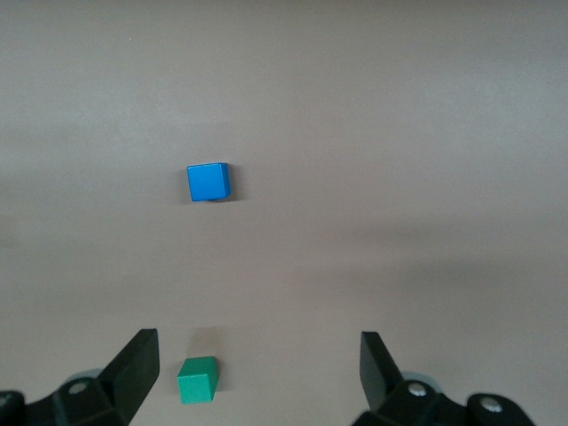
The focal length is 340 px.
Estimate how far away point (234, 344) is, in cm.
57.4
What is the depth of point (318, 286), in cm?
55.8
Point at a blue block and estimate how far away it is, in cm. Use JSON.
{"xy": [209, 184], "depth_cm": 47.9}
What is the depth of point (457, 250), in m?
0.551
